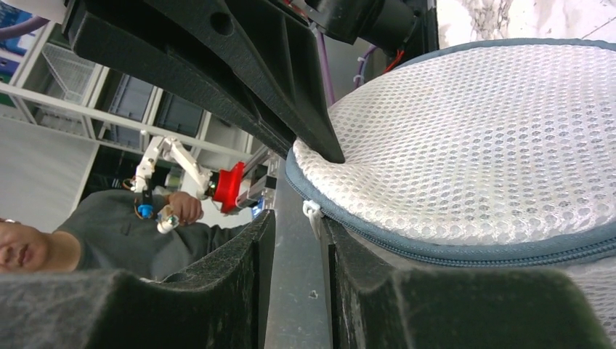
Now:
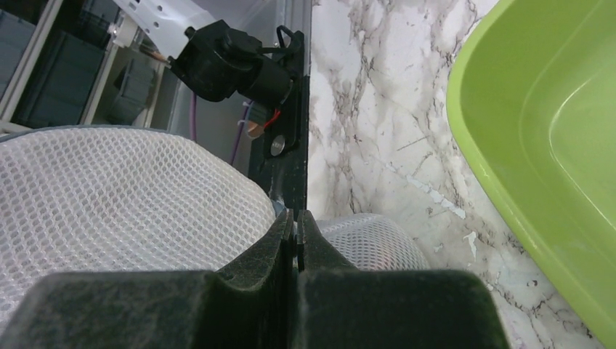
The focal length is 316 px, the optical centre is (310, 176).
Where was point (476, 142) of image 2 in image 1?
out of view
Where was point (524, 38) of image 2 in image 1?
out of view
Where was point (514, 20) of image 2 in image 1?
out of view
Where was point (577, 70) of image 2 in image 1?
out of view
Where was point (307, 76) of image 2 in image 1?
[433, 8]
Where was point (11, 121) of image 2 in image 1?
[152, 125]
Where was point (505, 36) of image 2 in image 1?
out of view
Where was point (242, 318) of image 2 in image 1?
on the gripper
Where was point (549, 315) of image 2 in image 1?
out of view
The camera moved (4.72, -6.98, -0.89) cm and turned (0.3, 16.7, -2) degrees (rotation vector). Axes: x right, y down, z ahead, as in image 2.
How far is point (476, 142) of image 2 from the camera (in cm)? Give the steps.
In image 1: out of view, so can't triangulate
Depth ≈ 16.2 cm
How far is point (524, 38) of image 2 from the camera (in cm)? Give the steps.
In image 1: out of view, so can't triangulate
Depth ≈ 18.1 cm
